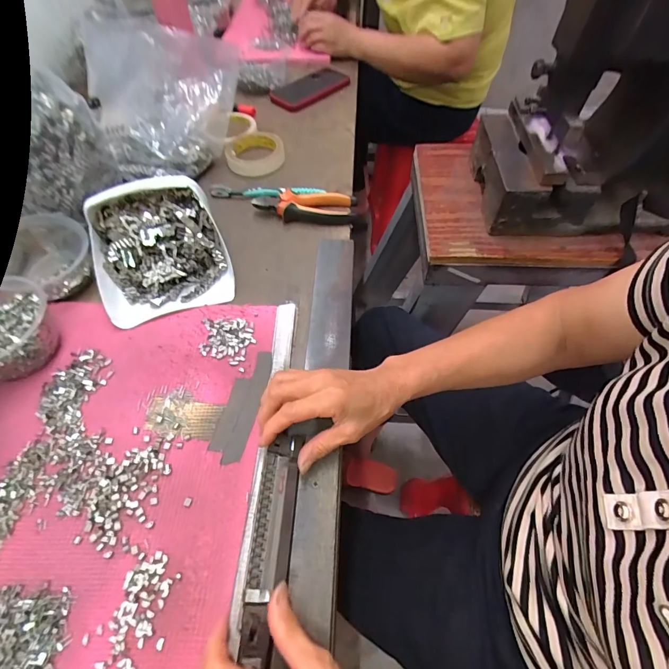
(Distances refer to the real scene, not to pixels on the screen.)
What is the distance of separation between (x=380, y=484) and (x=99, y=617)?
80.5 cm

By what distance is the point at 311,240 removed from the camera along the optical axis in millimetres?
533

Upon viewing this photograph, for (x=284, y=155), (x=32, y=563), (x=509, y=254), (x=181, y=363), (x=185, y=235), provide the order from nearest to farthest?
(x=32, y=563) < (x=181, y=363) < (x=185, y=235) < (x=509, y=254) < (x=284, y=155)

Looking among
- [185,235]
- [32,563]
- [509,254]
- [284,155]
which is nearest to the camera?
[32,563]

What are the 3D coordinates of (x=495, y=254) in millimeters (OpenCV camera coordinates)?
(240, -119, 552)

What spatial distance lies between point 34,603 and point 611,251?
2.510 feet

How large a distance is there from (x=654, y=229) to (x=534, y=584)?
52.4 cm

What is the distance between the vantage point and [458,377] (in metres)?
0.382

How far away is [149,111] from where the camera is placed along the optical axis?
0.560 m

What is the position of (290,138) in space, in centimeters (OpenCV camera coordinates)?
(-8.0, -35.6, 67.2)

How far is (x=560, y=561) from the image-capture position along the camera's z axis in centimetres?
32.7

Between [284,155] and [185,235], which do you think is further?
[284,155]

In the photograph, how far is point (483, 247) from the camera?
1.839 ft

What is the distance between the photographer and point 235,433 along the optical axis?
370 mm

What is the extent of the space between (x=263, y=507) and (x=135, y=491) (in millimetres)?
121

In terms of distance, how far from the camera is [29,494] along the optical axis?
33.9 cm

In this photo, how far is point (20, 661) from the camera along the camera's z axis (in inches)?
10.63

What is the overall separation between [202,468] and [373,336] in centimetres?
38.0

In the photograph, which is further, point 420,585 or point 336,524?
point 420,585

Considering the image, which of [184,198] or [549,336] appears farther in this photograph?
[184,198]

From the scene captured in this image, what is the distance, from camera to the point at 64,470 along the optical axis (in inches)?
13.77

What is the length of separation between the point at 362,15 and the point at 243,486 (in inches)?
55.82

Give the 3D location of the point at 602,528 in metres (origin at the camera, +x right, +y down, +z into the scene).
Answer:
(0.188, 0.136, 0.261)
